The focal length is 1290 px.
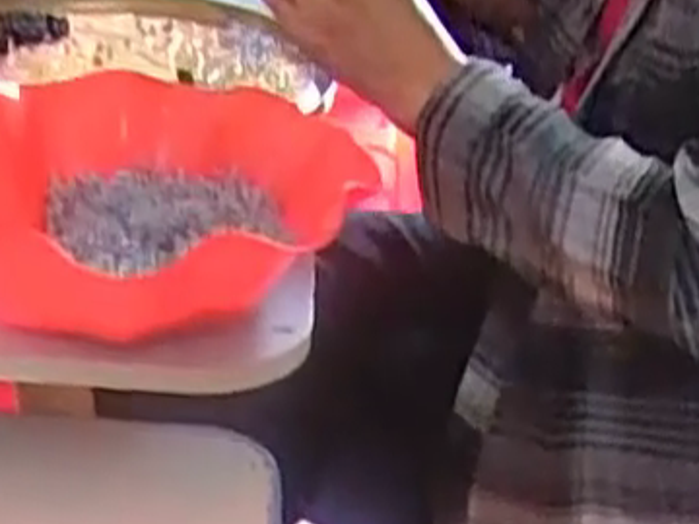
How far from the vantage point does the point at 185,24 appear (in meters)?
0.95

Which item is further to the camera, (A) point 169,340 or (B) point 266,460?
(B) point 266,460

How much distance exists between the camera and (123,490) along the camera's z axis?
60.5cm

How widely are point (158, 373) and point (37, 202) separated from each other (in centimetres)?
14.4

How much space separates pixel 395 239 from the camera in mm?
897

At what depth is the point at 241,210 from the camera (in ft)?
2.07

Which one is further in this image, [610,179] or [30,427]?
[610,179]

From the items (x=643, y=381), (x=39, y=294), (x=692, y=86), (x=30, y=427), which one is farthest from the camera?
(x=643, y=381)

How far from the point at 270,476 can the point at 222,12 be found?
1.477 ft

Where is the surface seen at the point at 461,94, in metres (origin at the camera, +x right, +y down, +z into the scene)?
(0.064, -0.096, 0.736)

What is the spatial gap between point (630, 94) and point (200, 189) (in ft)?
0.89

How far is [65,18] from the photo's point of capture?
0.93 meters

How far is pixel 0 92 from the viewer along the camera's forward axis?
647 millimetres

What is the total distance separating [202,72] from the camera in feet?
2.95

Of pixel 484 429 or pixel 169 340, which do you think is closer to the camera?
pixel 169 340

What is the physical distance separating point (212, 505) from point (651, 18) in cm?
37.4

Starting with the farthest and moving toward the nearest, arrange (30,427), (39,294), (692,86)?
1. (692,86)
2. (30,427)
3. (39,294)

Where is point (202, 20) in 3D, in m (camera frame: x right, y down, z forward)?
(-0.108, -0.178, 0.959)

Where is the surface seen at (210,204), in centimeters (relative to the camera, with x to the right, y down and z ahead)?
(-6.7, -2.8, 62.8)

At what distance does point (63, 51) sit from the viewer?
0.88 metres

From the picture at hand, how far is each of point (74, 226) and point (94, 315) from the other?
12.5 centimetres

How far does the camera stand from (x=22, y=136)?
2.122 feet

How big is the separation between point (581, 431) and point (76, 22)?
46.9 cm
